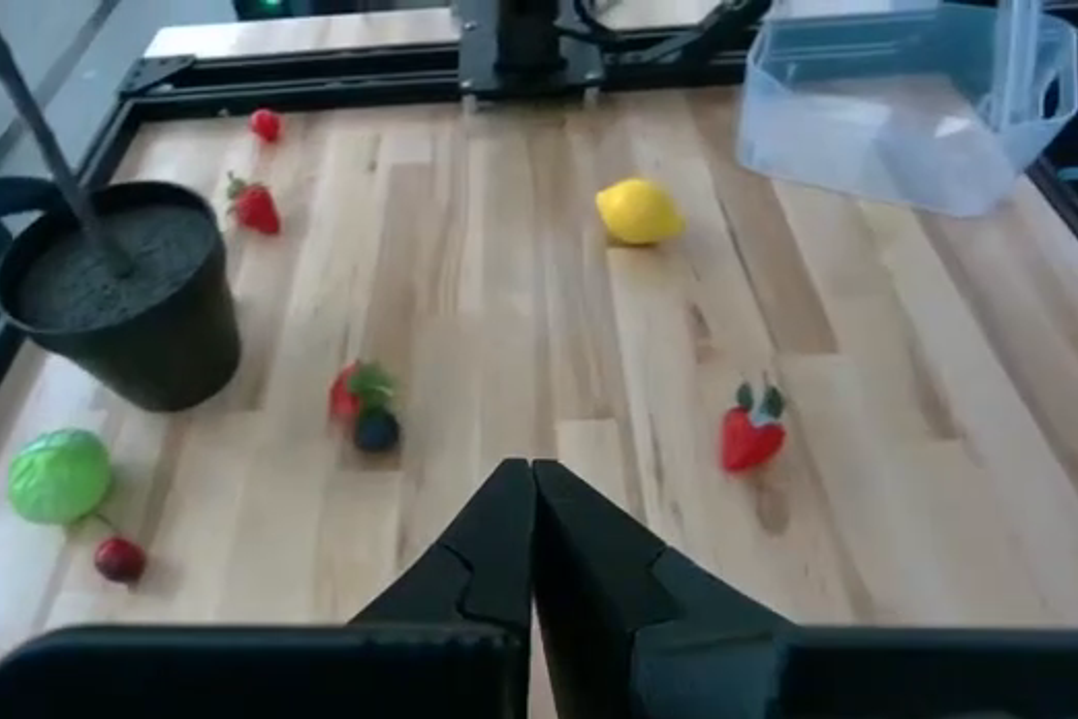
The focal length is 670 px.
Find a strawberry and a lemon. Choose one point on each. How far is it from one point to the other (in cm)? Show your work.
Strawberry: at (752, 430), depth ≈ 34.4 cm
Lemon: at (637, 209), depth ≈ 44.5 cm
Difference in the image plane ≈ 14.4 cm
Depth difference = 44.5 − 34.4 = 10.1 cm
Straight-line distance = √(difference in the image plane² + depth difference²) = √(14.4² + 10.1²) = 17.6 cm
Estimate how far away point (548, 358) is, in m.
0.411
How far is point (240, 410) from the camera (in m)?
0.404
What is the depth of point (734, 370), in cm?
39.5
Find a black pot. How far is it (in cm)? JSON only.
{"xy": [160, 354], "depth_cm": 35.7}
